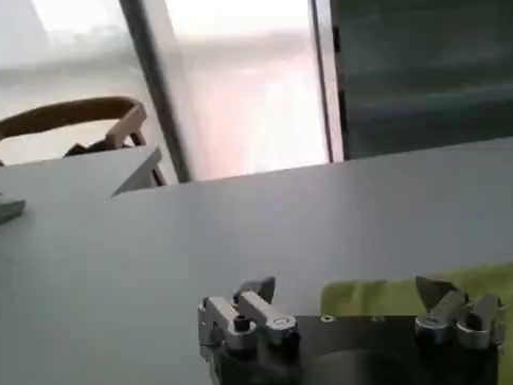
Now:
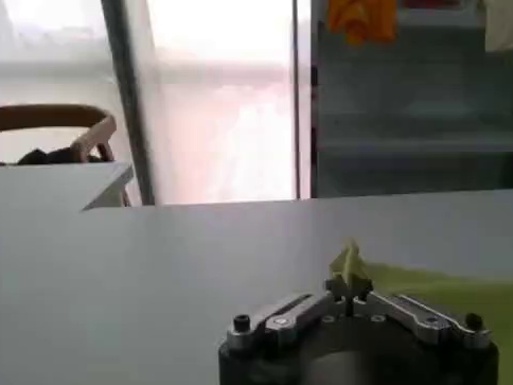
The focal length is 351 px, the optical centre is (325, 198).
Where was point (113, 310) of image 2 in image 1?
[144, 293]
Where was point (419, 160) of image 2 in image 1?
[456, 115]
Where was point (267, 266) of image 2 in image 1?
[300, 237]
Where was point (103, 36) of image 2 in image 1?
[122, 25]
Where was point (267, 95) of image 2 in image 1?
[291, 68]
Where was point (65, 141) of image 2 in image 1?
[100, 134]
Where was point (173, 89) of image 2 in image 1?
[197, 71]
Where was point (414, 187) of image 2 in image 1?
[453, 144]
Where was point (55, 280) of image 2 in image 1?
[88, 267]
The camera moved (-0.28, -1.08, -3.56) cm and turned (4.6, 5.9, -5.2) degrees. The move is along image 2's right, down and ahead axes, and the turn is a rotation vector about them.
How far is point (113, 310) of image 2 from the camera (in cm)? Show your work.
In image 1: (144, 293)
Lens distortion: small
Corrected for the turn = (144, 293) rotated by (-4.6, -5.9, 5.2) degrees = (80, 311)
Parallax in x = 80 − 113 = -33 px
Pixels from centre = 80 − 325 = -245 px
Depth = (focal length × move right − pixels from centre × move ahead) / parallax = (351 × (-0.28) − (-245) × (-3.56)) / (-33) = (-98.28 − 872.2) / (-33) = -970.48 / (-33) = 29.4 cm
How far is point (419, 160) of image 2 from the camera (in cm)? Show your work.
In image 1: (456, 115)
Lens distortion: small
Corrected for the turn = (456, 115) rotated by (-4.6, -5.9, 5.2) degrees = (420, 156)
Parallax in y = 156 − 160 = -4 px, too small to triangulate
Depth ≈ 146.4 cm
